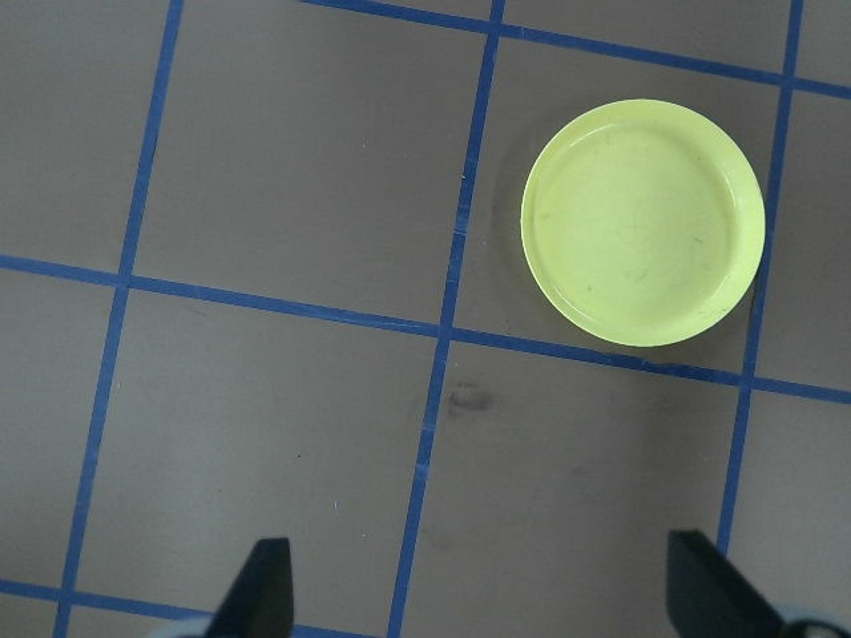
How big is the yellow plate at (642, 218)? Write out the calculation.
Real size ≈ 18.3 cm
Edges: (642, 100), (642, 344)
Apparent size = 344 - 100 = 244 px
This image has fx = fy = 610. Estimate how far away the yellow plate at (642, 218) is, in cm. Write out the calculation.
Depth = focal length × real size / apparent size = 610 × 18.3 / 244 = 45.8 cm
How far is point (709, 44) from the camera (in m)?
0.48
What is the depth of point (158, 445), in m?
0.46
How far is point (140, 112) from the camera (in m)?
0.46
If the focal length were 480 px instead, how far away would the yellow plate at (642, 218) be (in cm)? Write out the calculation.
Depth = focal length × real size / apparent size = 480 × 18.3 / 244 = 36.0 cm
